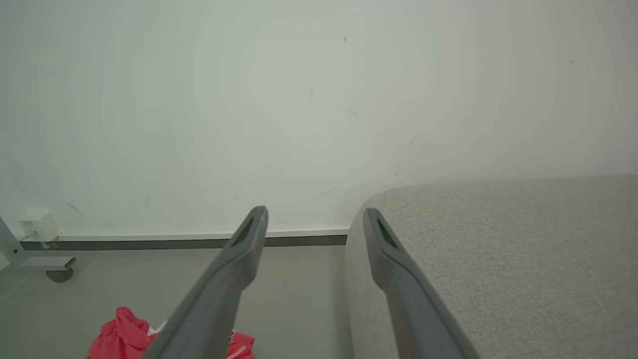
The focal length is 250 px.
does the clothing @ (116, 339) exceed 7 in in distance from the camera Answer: yes
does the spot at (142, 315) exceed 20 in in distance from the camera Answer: yes
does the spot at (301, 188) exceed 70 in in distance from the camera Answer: no
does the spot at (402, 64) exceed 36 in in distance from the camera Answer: no
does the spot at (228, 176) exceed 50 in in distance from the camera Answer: no
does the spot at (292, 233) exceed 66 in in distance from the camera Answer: no
